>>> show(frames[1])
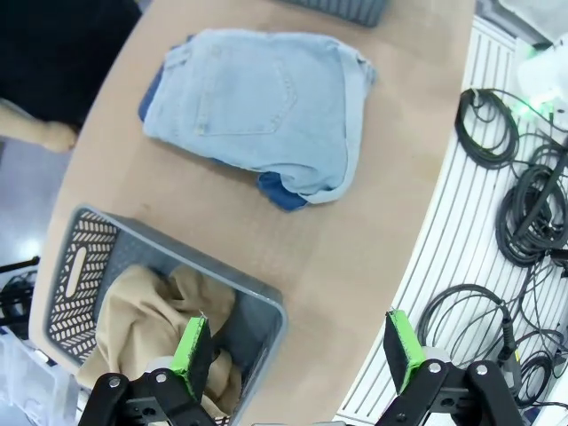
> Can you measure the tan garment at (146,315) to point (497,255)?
around 67.3 cm
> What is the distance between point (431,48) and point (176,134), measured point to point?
around 44.8 cm
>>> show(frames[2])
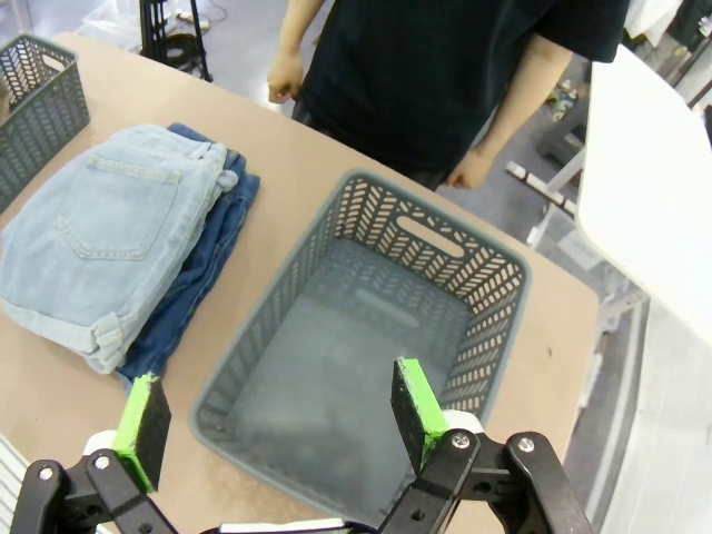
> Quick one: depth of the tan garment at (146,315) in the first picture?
around 34.5 cm
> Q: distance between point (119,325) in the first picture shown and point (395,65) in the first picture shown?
around 55.2 cm
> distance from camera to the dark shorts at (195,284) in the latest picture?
around 42.1 cm
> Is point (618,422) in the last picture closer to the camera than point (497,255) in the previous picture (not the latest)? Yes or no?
no
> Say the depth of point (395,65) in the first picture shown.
around 47.2 cm
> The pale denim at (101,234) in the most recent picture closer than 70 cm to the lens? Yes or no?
yes
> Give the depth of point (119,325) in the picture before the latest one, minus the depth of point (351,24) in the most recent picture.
-19.0 cm
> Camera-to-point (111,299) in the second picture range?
around 36.4 cm
